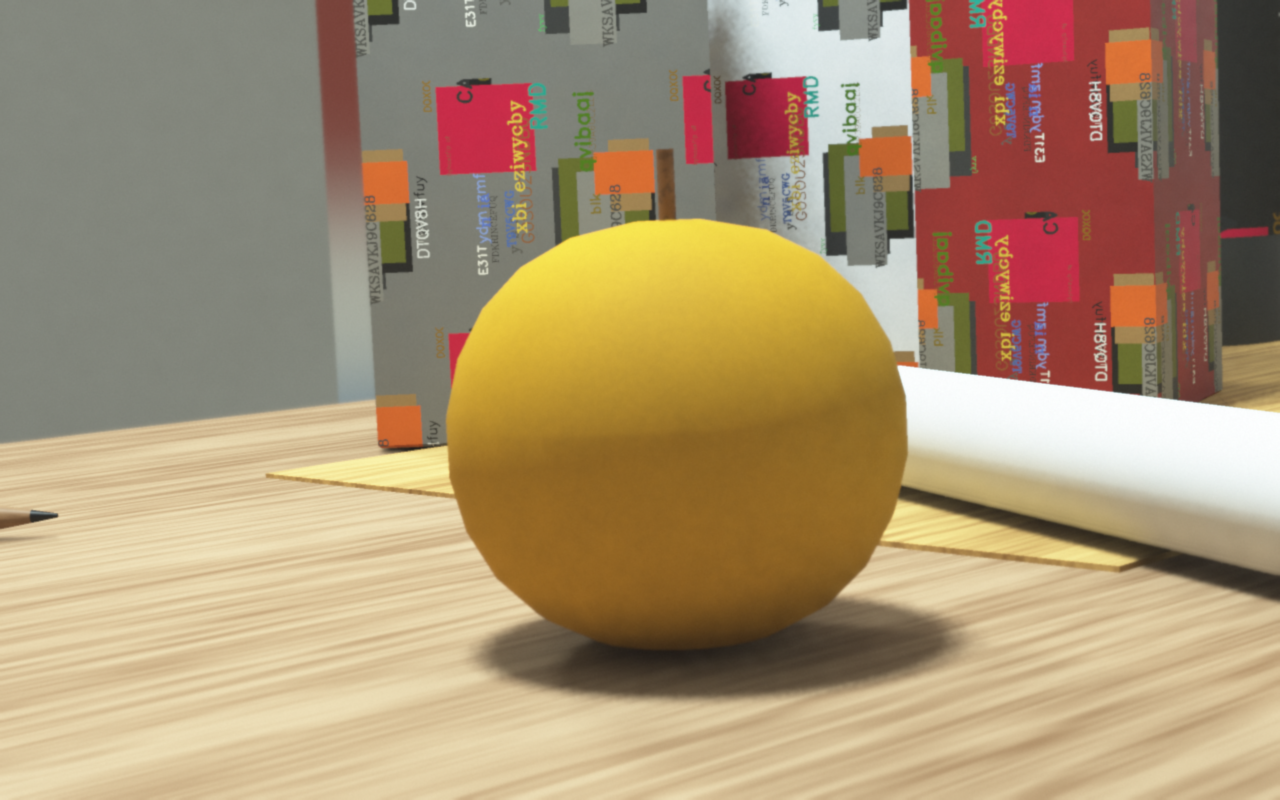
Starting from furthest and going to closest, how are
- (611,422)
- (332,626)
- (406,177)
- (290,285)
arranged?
(290,285) → (406,177) → (332,626) → (611,422)

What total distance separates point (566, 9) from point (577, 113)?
0.089ft

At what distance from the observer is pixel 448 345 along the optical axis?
0.540m

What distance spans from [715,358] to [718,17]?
0.381 meters

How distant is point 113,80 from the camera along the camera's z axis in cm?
537.1

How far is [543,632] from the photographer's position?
12.10 inches

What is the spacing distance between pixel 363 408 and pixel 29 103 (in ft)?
15.493

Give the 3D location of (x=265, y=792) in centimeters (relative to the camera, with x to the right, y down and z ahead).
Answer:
(-4.2, 4.4, 22.9)

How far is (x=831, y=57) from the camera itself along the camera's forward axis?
61.3 cm

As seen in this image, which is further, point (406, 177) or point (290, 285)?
point (290, 285)

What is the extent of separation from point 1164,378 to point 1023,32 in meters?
0.098

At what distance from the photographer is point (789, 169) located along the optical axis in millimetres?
622

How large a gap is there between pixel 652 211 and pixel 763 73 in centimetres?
10.6

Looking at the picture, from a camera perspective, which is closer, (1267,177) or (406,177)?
(406,177)

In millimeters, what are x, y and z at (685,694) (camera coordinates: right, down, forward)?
(6, 38, 265)

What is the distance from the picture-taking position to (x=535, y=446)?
0.875ft

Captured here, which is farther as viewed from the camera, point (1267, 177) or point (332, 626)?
point (1267, 177)

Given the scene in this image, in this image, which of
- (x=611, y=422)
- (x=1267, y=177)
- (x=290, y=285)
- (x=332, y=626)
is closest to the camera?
(x=611, y=422)

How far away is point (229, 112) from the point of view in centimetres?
579.2

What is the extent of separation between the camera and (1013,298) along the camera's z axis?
54.0 centimetres

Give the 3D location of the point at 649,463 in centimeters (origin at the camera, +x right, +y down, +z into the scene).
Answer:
(0.1, 0.8, 26.1)

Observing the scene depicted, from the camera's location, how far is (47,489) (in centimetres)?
49.9

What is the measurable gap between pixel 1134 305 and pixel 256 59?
559.8 centimetres
